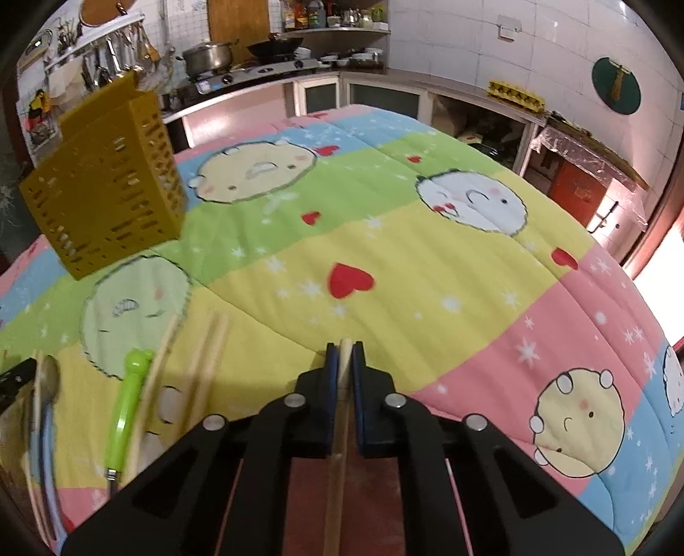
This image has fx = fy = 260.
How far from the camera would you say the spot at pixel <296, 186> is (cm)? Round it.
22 cm
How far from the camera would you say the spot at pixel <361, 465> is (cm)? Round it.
9 cm
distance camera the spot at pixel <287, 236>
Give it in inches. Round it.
7 in
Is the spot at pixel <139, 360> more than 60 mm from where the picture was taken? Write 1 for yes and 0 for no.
1
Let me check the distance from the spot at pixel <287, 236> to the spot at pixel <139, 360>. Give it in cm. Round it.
13 cm
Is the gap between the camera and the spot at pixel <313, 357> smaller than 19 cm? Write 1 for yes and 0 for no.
1
